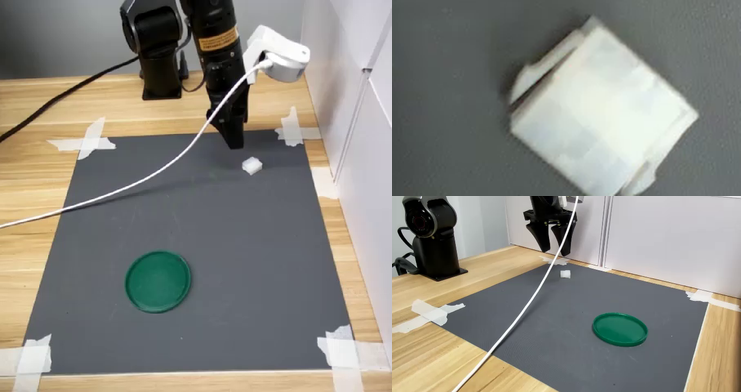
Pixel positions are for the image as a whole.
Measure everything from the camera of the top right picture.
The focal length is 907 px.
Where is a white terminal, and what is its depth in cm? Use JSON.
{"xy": [602, 111], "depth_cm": 16.1}
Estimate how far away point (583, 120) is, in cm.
16.1
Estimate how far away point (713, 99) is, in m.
0.17
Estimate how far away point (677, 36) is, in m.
0.17
